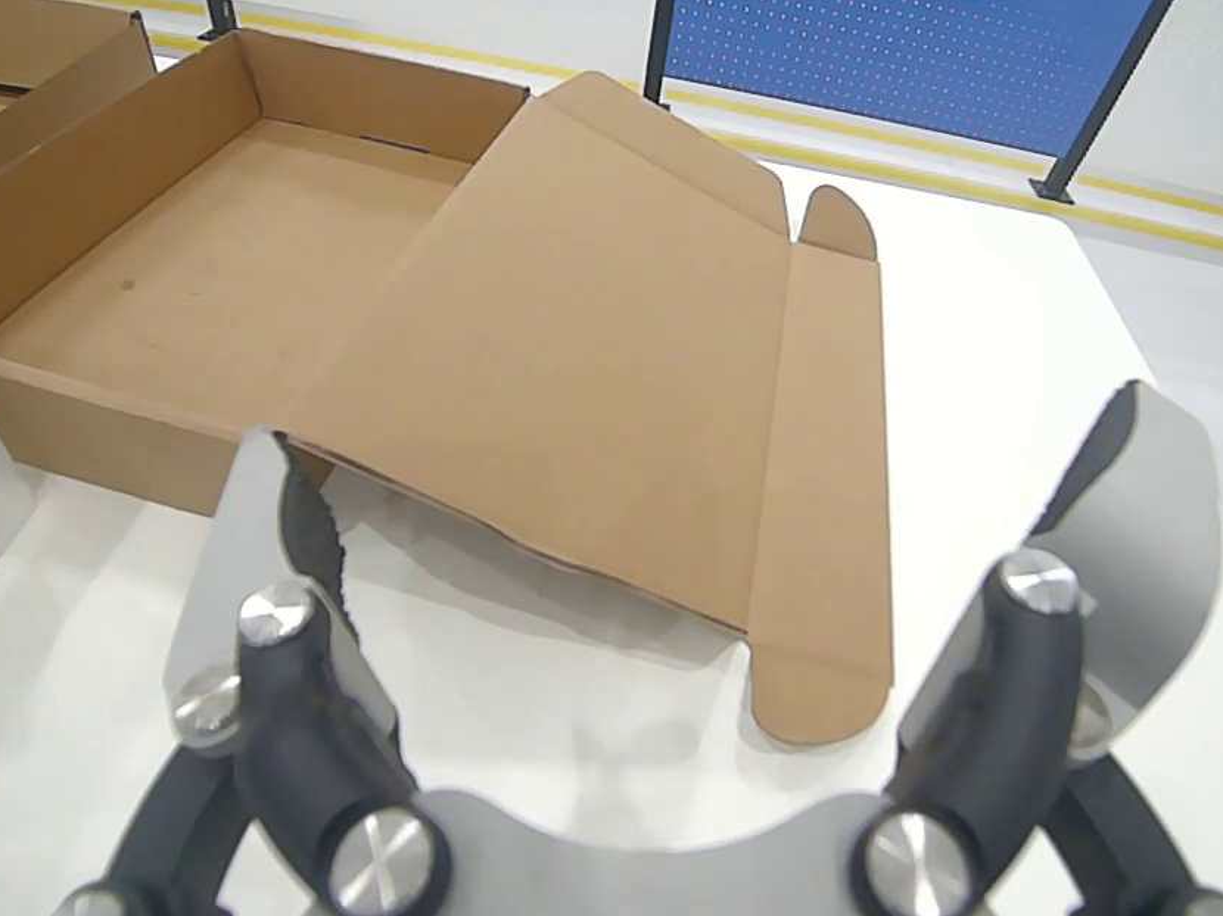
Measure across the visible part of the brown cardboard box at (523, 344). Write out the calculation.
True size ≈ 48.3 cm
Edges: (21, 160), (884, 478)
Size in the image = √((884 − 21)² + (478 − 160)²) = 920 px
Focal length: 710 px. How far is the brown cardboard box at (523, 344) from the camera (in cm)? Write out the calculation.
Depth = focal length × true size ÷ size in the image = 710 × 48.3 ÷ 920 = 37.3 cm
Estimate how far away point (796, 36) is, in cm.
224.7
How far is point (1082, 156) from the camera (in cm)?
239.9
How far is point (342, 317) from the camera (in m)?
0.389
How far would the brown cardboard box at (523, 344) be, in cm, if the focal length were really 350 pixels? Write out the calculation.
Depth = focal length × true size ÷ size in the image = 350 × 48.3 ÷ 920 = 18.4 cm
